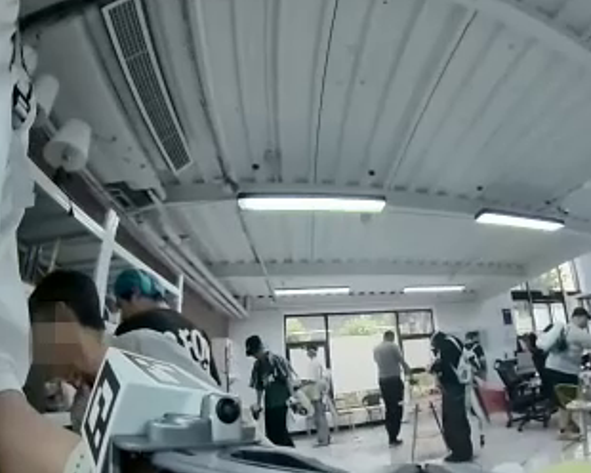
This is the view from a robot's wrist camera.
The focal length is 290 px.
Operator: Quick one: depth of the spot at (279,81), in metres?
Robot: In camera coordinates, the spot at (279,81) has a depth of 1.77 metres.
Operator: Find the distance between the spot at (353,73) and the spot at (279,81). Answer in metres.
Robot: Taking depth into account, the spot at (353,73) and the spot at (279,81) are 0.42 metres apart.
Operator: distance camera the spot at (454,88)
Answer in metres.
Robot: In this image, the depth of the spot at (454,88) is roughly 1.61 metres.
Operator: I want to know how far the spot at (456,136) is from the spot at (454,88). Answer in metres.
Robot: Between the spot at (456,136) and the spot at (454,88), the distance is 0.43 metres.
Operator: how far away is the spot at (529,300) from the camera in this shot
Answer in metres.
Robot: The distance from the camera to the spot at (529,300) is 3.48 metres.
